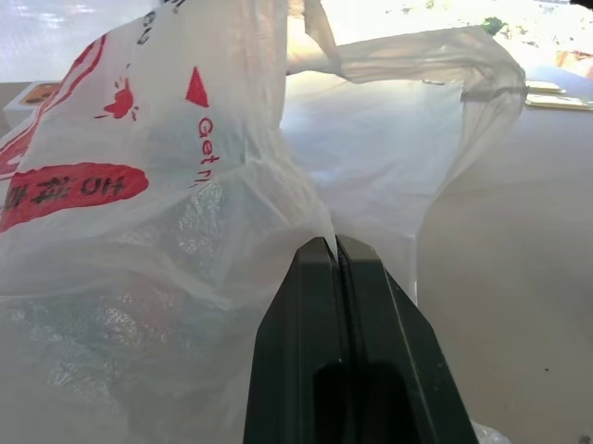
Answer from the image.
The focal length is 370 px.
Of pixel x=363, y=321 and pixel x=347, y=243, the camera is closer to pixel x=363, y=321.
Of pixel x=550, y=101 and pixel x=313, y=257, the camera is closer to pixel x=313, y=257.
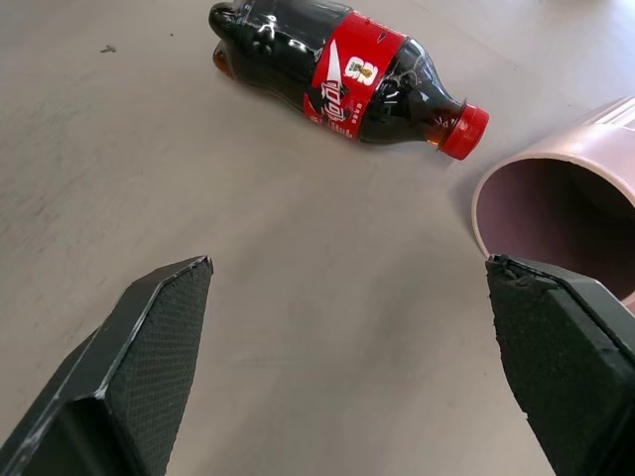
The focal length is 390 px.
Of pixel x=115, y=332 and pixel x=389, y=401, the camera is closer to pixel x=115, y=332.
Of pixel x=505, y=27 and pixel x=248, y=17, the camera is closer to pixel x=248, y=17.
